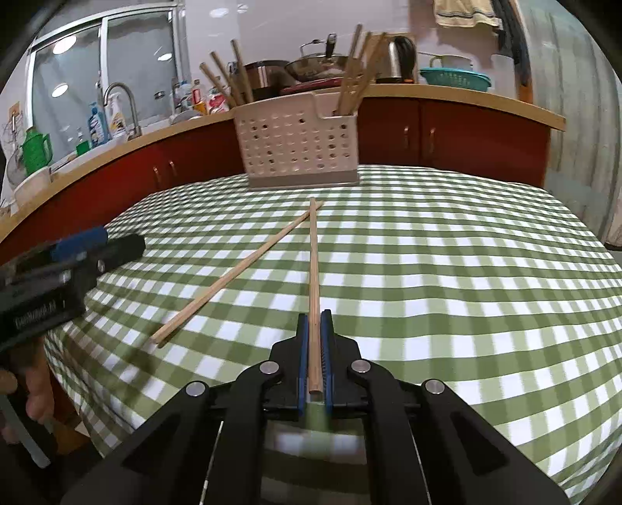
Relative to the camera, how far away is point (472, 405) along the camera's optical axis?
81mm

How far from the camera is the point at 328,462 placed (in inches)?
2.95

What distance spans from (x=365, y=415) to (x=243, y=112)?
0.378 meters

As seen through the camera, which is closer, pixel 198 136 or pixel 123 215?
pixel 123 215

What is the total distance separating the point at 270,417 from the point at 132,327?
0.162 meters

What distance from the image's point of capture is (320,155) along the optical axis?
324mm

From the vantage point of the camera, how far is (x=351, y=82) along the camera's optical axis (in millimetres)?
250

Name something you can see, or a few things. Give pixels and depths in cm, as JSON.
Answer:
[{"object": "holder", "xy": [297, 145], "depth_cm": 31.5}]

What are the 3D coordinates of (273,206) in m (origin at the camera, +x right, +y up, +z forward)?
(-0.052, 0.074, 0.307)

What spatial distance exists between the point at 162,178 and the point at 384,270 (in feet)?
2.661

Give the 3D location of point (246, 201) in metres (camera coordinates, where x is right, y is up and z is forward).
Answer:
(-0.101, 0.093, 0.344)

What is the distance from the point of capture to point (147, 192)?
0.634m

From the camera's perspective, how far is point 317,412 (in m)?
0.097

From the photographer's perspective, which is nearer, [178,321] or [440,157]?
[178,321]

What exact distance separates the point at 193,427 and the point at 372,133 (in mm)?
722

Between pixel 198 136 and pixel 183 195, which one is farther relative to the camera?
pixel 198 136

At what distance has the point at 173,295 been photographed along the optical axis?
0.179 metres

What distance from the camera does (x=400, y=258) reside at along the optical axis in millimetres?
185
